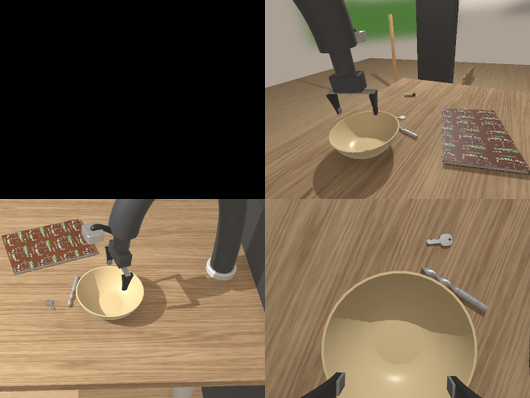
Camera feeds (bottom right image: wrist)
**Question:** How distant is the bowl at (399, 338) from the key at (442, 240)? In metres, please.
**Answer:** 0.162 m

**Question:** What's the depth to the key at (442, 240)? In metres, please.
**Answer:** 0.267 m

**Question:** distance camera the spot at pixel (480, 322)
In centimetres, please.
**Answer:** 26.6 cm

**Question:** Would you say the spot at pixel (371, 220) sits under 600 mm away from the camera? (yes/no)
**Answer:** Yes

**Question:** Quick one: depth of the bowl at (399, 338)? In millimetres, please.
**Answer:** 260 mm

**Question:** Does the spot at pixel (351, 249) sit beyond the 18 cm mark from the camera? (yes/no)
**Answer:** Yes

